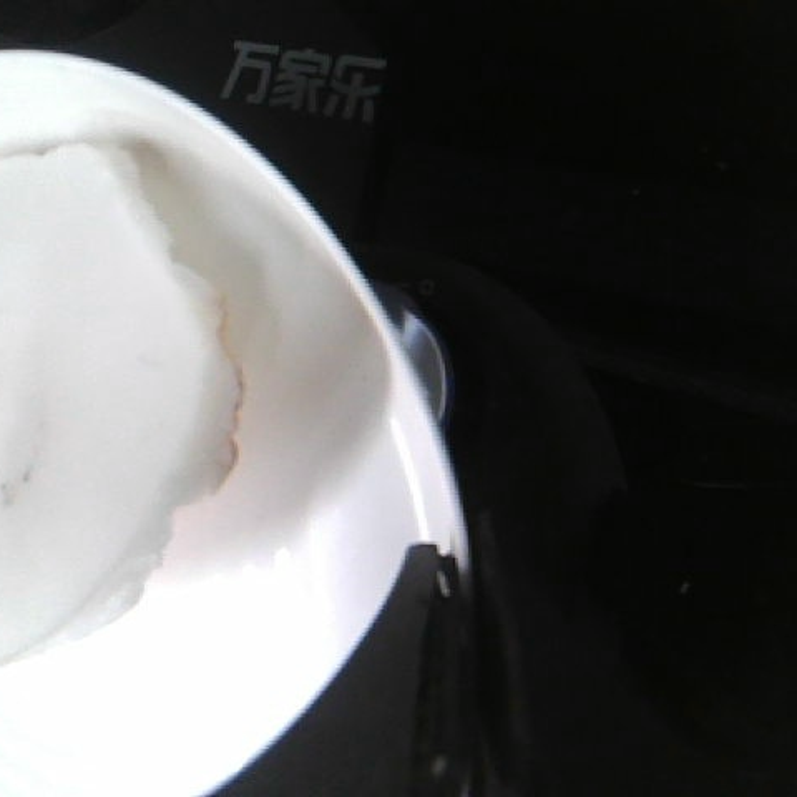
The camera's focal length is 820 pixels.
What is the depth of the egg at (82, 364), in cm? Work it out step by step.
Physical size ≈ 7.8 cm
Endpoints: (82, 143), (82, 633)
Size in pixels = 633 - 143 = 490 px
Depth = focal length × physical size / size in pixels = 820 × 7.8 / 490 = 13.1 cm
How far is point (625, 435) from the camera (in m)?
0.162
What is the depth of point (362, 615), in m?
0.123
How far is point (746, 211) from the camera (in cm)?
15.7
